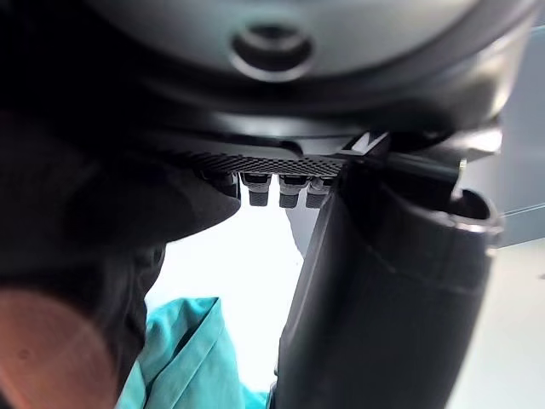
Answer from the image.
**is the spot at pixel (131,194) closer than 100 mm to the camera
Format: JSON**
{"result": true}

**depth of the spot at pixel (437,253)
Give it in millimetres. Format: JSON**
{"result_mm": 49}

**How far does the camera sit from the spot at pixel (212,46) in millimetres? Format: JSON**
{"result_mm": 47}

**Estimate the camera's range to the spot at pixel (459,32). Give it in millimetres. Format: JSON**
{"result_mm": 43}

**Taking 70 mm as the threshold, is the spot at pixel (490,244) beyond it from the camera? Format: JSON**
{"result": false}

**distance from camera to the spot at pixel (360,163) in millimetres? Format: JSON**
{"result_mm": 64}

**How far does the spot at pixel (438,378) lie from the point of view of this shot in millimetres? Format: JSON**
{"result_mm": 54}

